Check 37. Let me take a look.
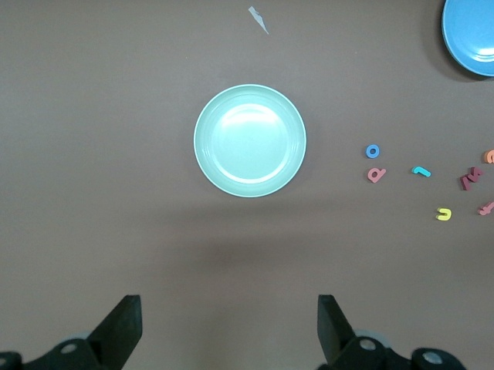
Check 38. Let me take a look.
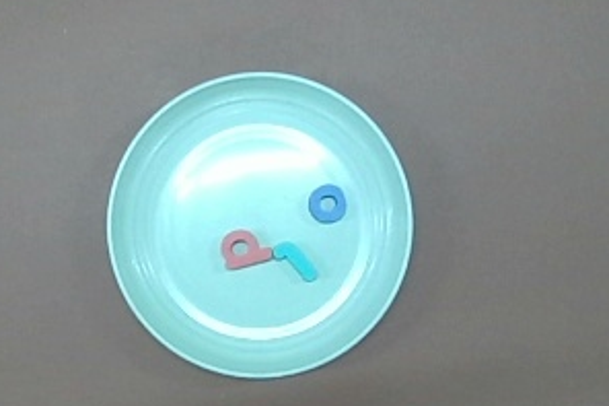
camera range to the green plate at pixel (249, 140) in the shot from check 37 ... 21 inches
